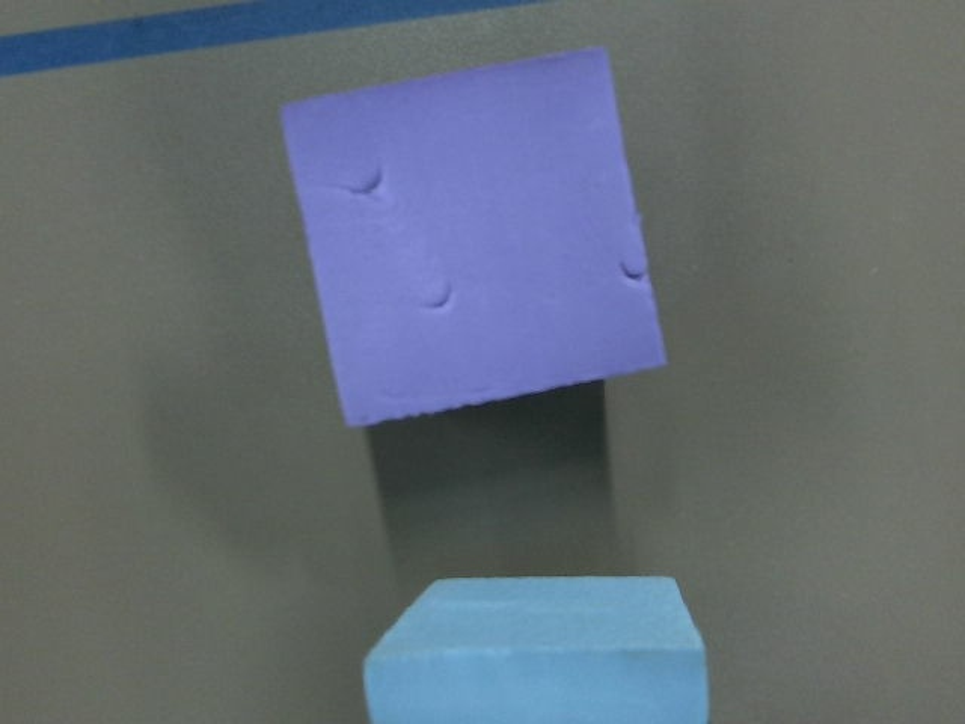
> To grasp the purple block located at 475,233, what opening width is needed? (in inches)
2.4 in
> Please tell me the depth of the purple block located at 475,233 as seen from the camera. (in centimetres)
Approximately 12.8 cm.
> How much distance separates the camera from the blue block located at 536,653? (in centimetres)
11.6 cm from the camera.
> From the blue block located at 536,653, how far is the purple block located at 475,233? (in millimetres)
roughly 74 mm
